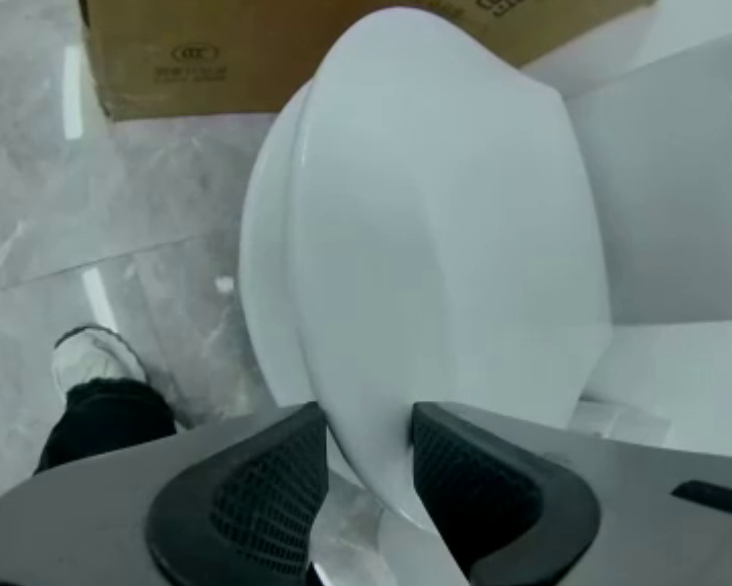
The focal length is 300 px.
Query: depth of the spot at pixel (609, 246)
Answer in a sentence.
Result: That's 356 millimeters.
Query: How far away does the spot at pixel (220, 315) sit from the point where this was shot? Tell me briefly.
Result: 486 millimeters.
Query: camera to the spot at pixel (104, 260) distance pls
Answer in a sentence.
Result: I'd say 383 millimeters.
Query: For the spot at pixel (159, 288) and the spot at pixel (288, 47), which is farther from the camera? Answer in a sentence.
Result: That would be the spot at pixel (159, 288).
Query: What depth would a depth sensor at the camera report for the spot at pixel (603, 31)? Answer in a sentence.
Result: That's 401 millimeters.
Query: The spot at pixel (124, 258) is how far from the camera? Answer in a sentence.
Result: That's 400 millimeters.
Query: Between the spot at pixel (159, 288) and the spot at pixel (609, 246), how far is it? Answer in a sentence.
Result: I get 668 millimeters.
